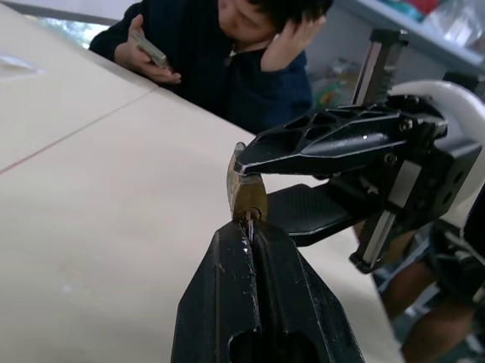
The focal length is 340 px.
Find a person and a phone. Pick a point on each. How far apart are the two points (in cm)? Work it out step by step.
Person: pixel (241, 58), depth ≈ 61.6 cm
Phone: pixel (150, 50), depth ≈ 56.9 cm
Gap in the image plane ≈ 15.9 cm
Depth gap = 61.6 - 56.9 = 4.7 cm
Distance = √(gap in the image plane² + depth gap²) = √(15.9² + 4.7²) = 16.6 cm
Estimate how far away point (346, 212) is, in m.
0.134
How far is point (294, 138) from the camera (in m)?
0.101
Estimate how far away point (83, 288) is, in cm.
20.2
